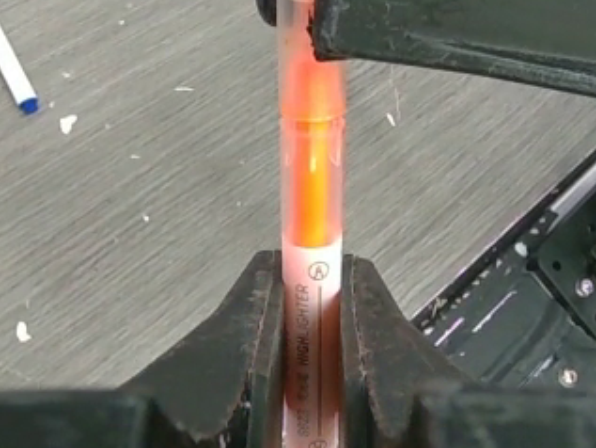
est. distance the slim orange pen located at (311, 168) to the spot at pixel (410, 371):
3.3 cm
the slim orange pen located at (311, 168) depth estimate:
10.7 cm
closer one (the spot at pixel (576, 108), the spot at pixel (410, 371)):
the spot at pixel (410, 371)
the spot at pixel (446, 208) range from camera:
43.4 cm
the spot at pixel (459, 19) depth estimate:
10.2 cm
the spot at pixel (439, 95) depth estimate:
45.7 cm
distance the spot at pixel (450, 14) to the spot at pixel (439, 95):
36.6 cm
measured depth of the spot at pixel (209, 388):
8.3 cm
